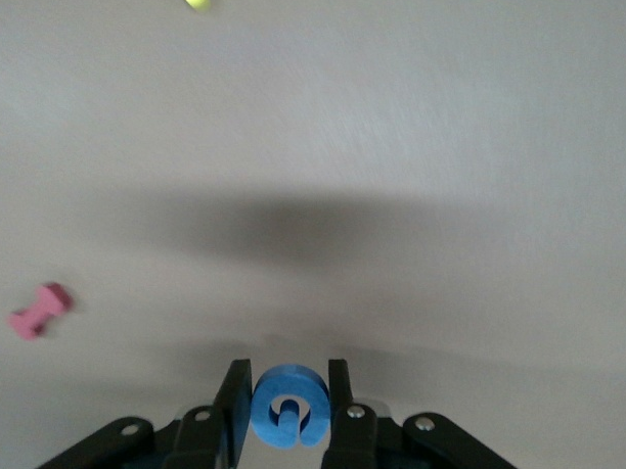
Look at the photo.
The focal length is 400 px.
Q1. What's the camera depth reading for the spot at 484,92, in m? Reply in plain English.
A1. I'd say 0.166 m.

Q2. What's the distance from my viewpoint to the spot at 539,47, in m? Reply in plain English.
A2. Looks like 0.162 m.

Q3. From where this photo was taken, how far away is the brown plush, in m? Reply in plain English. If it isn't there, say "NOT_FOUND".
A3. NOT_FOUND

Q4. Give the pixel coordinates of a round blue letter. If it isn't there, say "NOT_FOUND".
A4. 288,407

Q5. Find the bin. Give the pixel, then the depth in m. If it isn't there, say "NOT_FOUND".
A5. NOT_FOUND

